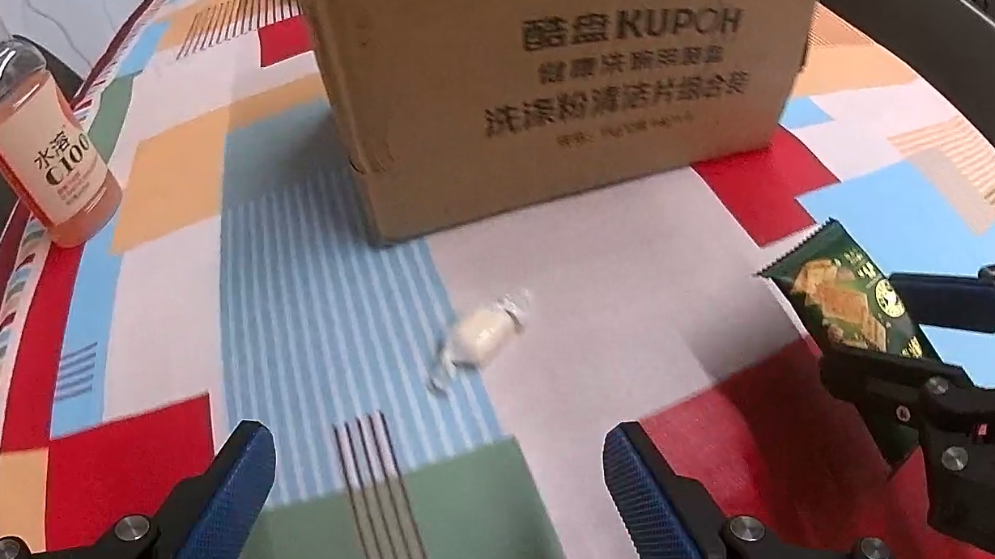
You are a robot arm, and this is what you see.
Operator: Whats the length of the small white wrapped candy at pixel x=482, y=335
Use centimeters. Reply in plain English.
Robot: I'd guess 5.6 centimeters.
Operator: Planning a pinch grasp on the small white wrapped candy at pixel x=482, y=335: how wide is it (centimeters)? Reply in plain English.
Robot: Around 2.0 centimeters, I'd say.
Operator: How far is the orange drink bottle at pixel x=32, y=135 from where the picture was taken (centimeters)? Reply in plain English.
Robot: It's 20.9 centimeters away.
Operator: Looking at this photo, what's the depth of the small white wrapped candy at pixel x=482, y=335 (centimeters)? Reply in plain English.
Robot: Roughly 18.4 centimeters from the viewpoint.
